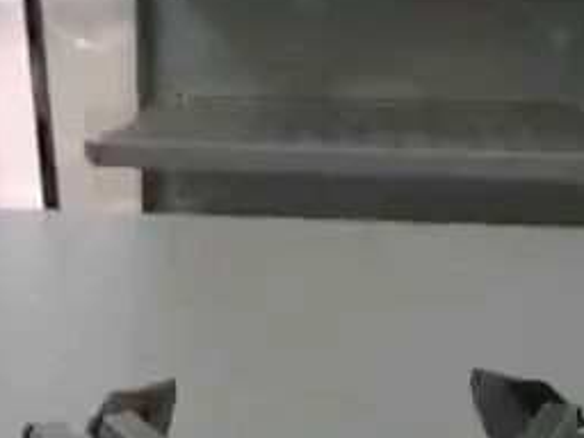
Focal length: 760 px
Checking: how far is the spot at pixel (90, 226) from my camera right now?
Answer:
1.9 feet
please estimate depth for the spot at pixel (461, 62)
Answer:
4.6 feet
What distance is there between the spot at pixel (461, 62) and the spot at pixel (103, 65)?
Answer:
2.7 feet
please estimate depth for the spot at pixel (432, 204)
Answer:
4.8 feet
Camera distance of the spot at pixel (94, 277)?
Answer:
1.6 feet
